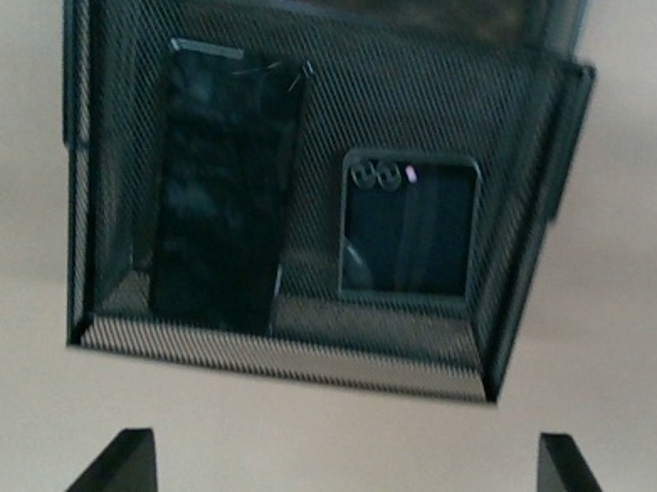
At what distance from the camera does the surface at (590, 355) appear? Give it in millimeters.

about 529 millimeters

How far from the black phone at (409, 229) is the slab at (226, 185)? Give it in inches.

about 3.9 inches

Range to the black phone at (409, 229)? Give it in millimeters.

about 349 millimeters

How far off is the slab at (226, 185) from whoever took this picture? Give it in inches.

about 13.8 inches

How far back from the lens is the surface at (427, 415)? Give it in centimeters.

about 56.3 centimeters

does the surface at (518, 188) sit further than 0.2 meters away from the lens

yes

